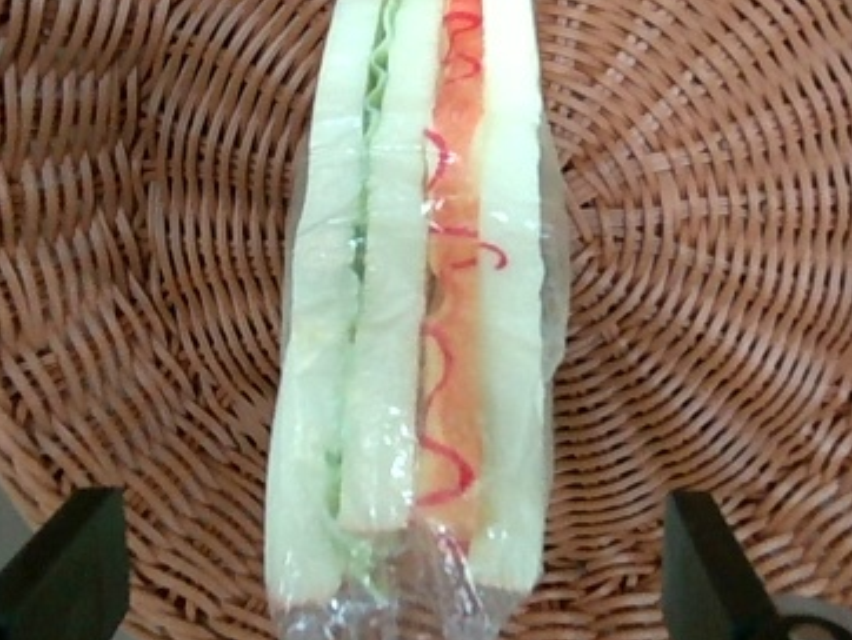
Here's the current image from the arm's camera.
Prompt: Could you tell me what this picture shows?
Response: A sandwich in clear plastic wrap lies on a brown woven wicker surface, with two dark gripper fingers at the lower corners.

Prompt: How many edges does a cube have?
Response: A cube has twelve edges.

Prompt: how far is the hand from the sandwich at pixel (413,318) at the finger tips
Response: Approximately 3.4 cm.

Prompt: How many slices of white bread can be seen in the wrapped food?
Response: There are three slices of white bread.

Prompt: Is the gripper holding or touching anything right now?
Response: No, it's holding nothing.

